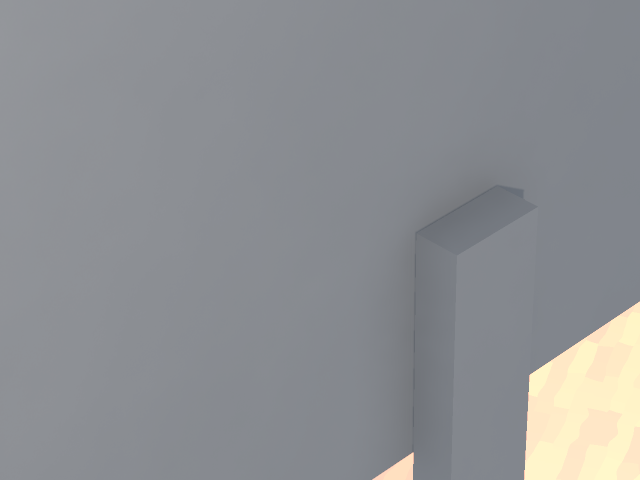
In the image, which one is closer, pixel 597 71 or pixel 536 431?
pixel 597 71

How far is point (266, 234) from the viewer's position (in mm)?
918

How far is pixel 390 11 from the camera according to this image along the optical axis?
0.916 m

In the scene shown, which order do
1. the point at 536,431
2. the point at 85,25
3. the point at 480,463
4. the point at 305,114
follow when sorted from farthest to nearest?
the point at 536,431, the point at 480,463, the point at 305,114, the point at 85,25

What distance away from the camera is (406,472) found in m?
1.284

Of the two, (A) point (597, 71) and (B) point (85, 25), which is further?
(A) point (597, 71)

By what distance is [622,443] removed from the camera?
1.303 meters

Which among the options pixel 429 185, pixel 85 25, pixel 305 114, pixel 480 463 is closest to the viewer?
pixel 85 25

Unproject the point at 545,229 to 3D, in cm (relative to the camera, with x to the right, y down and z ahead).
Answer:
(11.0, -0.5, 107.2)

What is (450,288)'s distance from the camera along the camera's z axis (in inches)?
39.01

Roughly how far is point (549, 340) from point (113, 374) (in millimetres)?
308

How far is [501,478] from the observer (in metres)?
1.086

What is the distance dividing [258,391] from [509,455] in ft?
0.582

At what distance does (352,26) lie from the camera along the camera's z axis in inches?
35.54

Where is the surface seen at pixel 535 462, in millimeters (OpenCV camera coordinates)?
(127, 131, 1290)

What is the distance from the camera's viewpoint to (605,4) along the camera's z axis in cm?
102.9

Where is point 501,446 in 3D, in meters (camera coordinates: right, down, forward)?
(0.089, 0.101, 1.073)

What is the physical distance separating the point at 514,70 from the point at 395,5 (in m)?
0.101

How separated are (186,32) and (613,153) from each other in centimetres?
32.4

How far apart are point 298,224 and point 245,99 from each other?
0.078m

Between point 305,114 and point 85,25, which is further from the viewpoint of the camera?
point 305,114

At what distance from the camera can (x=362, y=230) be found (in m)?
0.965
